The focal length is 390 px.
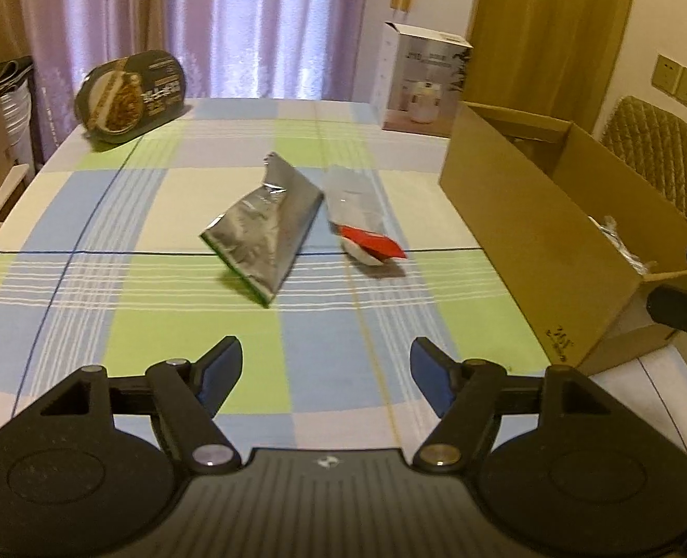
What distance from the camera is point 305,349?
305 millimetres

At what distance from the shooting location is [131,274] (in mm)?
329

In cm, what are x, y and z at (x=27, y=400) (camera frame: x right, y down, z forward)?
(-23.9, 9.9, 21.4)

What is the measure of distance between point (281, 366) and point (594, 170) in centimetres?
49.4

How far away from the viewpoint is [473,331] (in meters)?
0.343

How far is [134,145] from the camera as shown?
499 mm

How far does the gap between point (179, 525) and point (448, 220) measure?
46.6 centimetres

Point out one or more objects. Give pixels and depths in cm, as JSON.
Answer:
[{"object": "oval meal tray", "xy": [135, 98], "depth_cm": 48.8}, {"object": "checked tablecloth", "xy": [137, 293], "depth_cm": 31.4}, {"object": "white carton", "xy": [421, 80], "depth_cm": 58.2}, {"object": "crumpled silver foil bag", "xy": [266, 236], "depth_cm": 33.5}]

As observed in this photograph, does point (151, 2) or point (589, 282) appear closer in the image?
point (589, 282)

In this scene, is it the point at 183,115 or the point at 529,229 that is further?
the point at 183,115

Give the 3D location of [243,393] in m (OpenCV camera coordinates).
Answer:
(-0.071, 0.083, 0.267)

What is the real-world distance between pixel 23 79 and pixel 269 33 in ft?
3.225

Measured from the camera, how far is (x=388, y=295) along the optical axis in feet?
1.187

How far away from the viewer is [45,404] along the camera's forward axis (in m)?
0.066

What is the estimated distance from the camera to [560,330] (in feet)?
1.012

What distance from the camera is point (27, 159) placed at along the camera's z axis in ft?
3.625

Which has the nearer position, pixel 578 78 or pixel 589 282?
pixel 589 282

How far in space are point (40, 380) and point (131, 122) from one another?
42.7 cm
